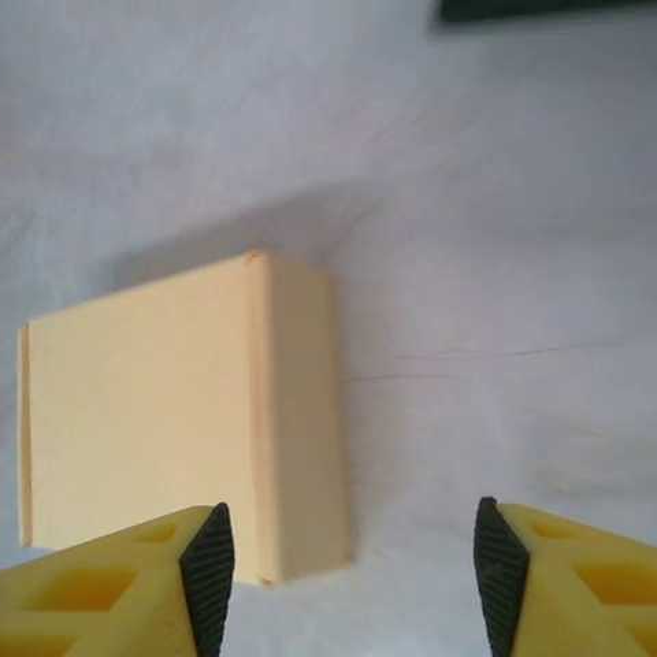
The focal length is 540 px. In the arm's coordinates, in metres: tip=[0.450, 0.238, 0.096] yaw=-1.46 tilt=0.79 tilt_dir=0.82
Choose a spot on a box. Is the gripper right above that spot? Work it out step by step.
Box: at (181, 390)
Spot straight below the gripper: (504, 471)
Error right in the picture ≈ -0.095 m
Error up in the picture ≈ 0.026 m
Picture right, in the arm's axes = (cos(yaw), sin(yaw)) = (cos(-1.46), sin(-1.46)) = (0.111, -0.994)
Picture up, in the arm's axes = (-sin(yaw), cos(yaw)) = (0.994, 0.111)
Move = error right × picture right + error up × picture up = -0.095 × (0.111, -0.994) + 0.026 × (0.994, 0.111) = (0.015, 0.097) m
Target = tip + move = (0.450, 0.238) + (0.015, 0.097) = (0.465, 0.335) m
Distance to move = √(0.015² + 0.097²) = 0.098 m
Lined up (within 0.02 m)? 0.098 ≥ 0.02, so no
